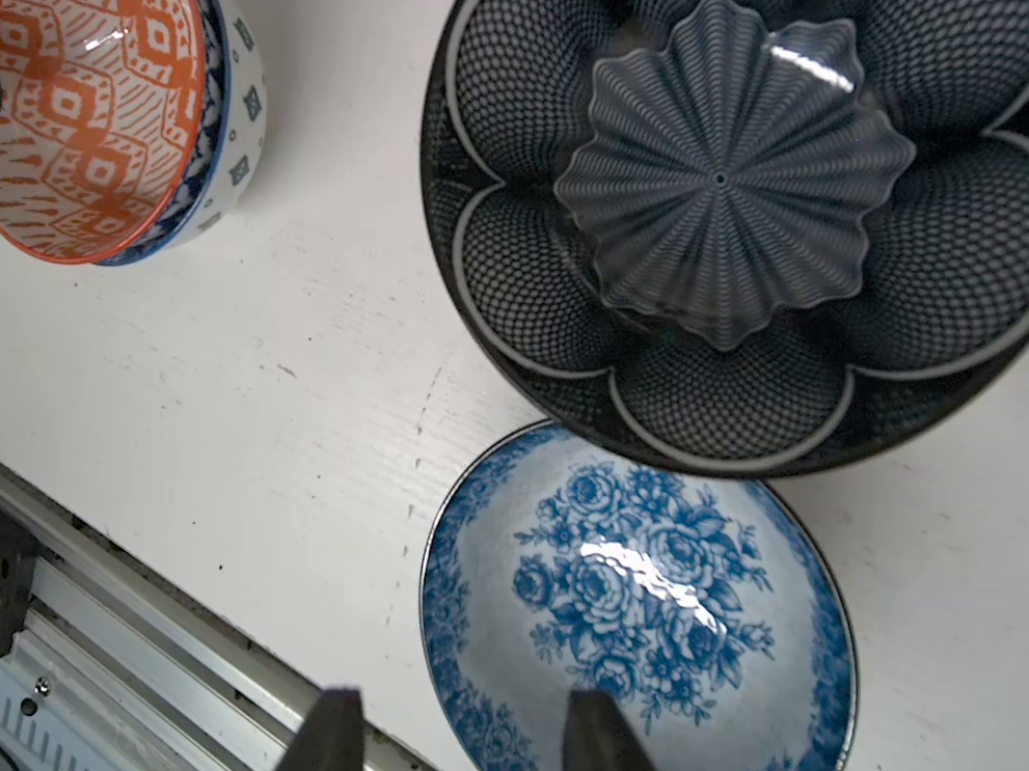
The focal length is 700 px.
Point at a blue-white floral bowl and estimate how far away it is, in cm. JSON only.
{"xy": [620, 578], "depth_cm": 23.4}
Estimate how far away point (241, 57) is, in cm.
24.2
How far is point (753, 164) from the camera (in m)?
0.16
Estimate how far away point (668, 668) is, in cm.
22.5
